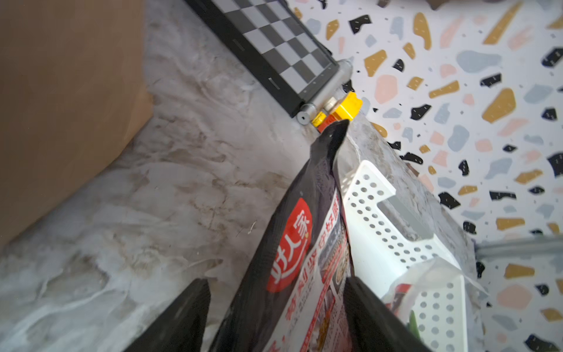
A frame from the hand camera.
Compared with the jaws, the white perforated plastic basket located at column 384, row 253 is off to the right.
Moving straight along its axis, the tool tip reaches the level of the white perforated plastic basket after 17.5 cm.
